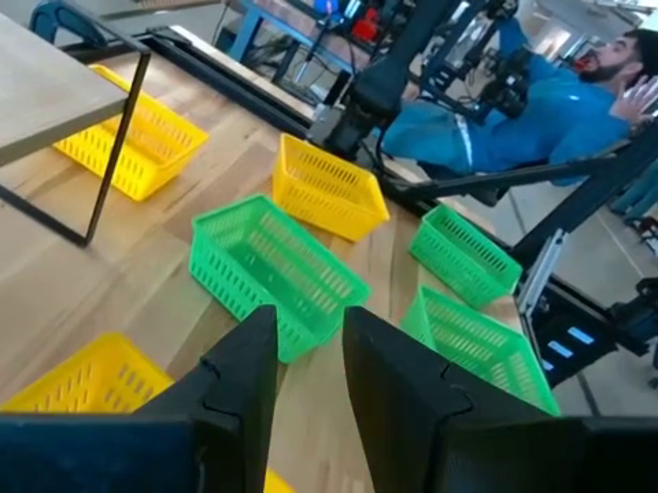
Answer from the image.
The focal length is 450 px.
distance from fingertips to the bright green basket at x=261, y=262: 14.4 inches
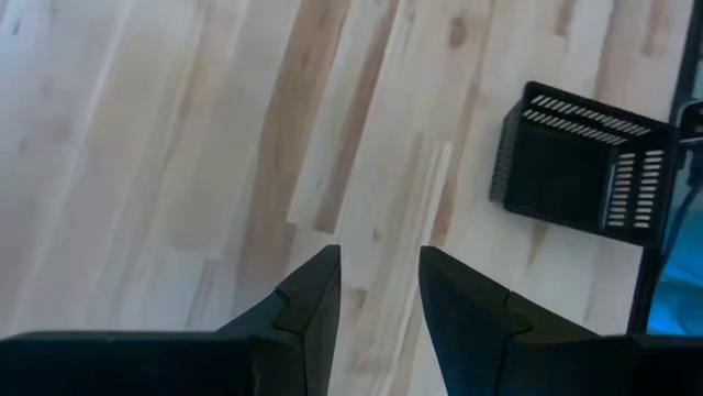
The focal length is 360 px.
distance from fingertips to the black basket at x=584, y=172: 13.5 inches
